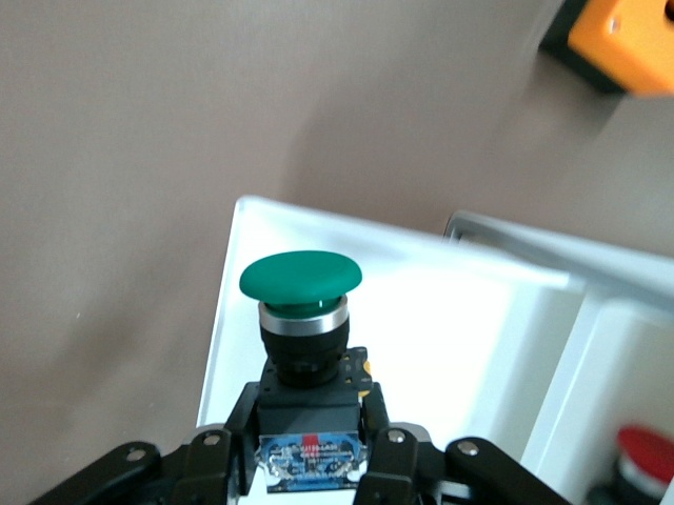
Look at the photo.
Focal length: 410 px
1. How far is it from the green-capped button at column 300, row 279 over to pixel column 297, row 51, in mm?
215 mm
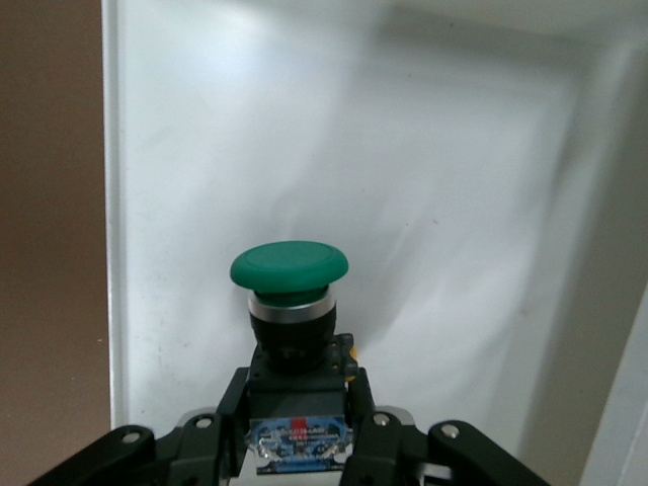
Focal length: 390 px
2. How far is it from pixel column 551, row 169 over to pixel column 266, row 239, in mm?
166 mm
